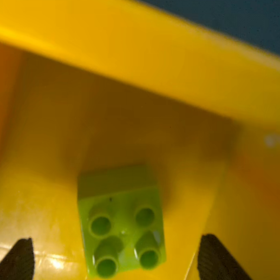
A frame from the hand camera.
Can you tell if point x=72, y=141 is more than 20 centimetres away from the camera? Answer yes or no.
No.
I'd like to know the distance between point x=174, y=198 and point x=184, y=138.
2.5 centimetres.
Report the depth value at point x=184, y=138.
12.4 centimetres.
How far from point x=232, y=178 is point x=89, y=160?
6.2 centimetres.
